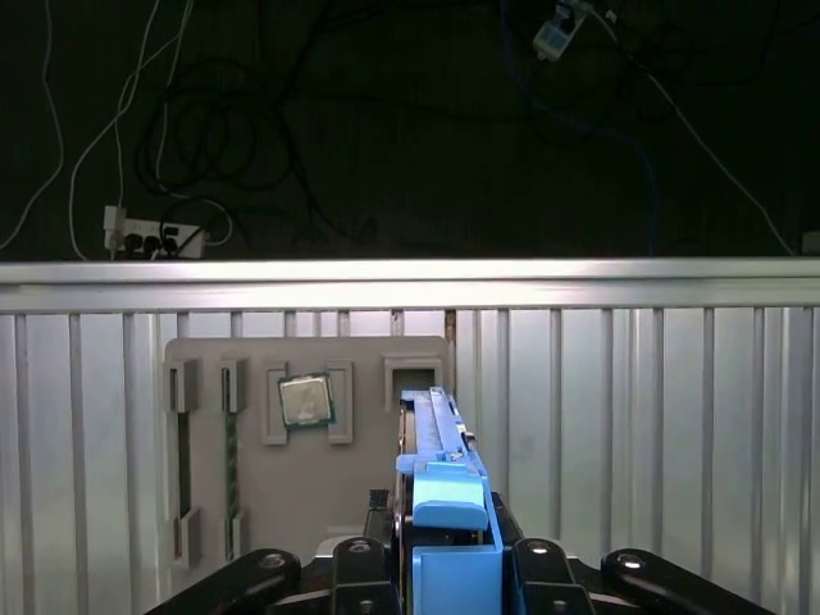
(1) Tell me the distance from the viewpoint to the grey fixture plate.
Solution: 14.6 inches.
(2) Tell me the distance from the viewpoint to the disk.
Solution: 7.1 inches.
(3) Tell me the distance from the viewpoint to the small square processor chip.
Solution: 14.1 inches.
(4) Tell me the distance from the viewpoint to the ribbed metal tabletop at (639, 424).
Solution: 15.3 inches.
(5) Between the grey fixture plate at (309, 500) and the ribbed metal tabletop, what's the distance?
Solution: 10.1 inches.
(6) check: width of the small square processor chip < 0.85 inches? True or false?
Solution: False.
